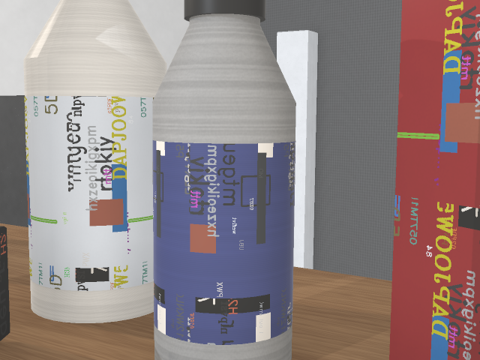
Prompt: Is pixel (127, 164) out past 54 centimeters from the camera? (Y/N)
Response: N

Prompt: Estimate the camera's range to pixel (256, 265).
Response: Looks like 21.1 centimeters.

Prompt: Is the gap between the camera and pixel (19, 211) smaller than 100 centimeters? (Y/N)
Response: N

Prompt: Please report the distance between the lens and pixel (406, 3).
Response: The depth is 21.2 centimeters.

